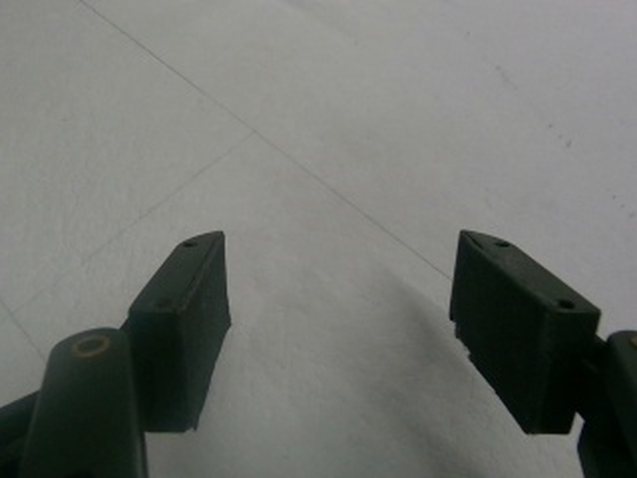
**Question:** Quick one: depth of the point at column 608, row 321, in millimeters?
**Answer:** 124 mm

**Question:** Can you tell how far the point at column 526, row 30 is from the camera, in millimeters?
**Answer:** 185 mm

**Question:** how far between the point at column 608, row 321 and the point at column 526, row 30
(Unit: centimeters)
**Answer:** 12.7 cm

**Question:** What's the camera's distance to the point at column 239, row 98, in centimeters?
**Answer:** 16.1 cm

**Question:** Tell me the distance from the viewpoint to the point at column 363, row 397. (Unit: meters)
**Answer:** 0.111 m

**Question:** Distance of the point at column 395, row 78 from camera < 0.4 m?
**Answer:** Yep

